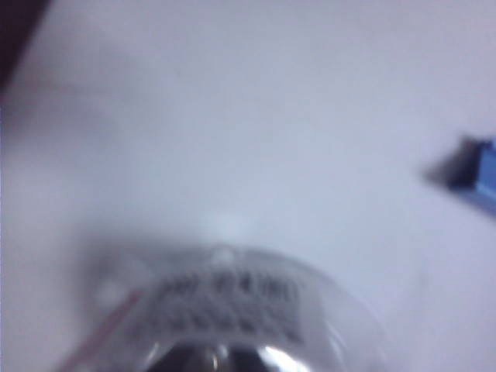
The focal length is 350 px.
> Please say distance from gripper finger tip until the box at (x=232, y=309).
about 0.006 meters
